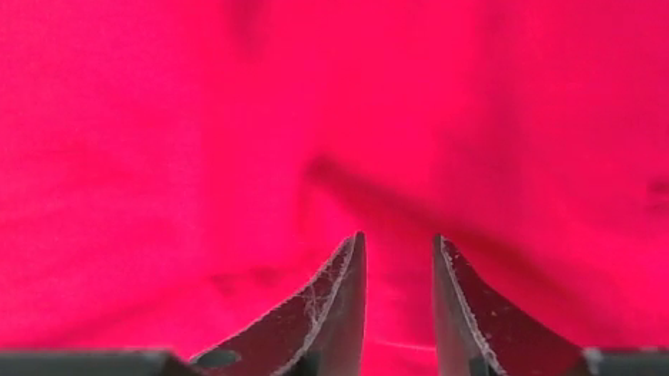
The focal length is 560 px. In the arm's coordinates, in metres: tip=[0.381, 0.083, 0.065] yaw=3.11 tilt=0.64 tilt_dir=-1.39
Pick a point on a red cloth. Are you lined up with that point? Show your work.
Red cloth: pixel (250, 49)
Going straight down, the gripper lands at: (418, 204)
Gap right in the picture ≈ -0.054 m
Gap up in the picture ≈ 0.052 m
Picture right, in the arm's axes = (cos(yaw), sin(yaw)) = (cos(3.11), sin(3.11)) = (-1.000, 0.032)
Picture up, in the arm's axes = (-sin(yaw), cos(yaw)) = (-0.032, -1.000)
Move = gap right · picture right + gap up · picture up = -0.054 · (-1.000, 0.032) + 0.052 · (-0.032, -1.000) = (0.052, -0.054) m
New position = tip + move = (0.381, 0.083) + (0.052, -0.054) = (0.433, 0.029) m
Length of the move = √(0.052² + (-0.054)²) = 0.075 m
Lined up (within 0.02 m)? 0.075 ≥ 0.02, so no
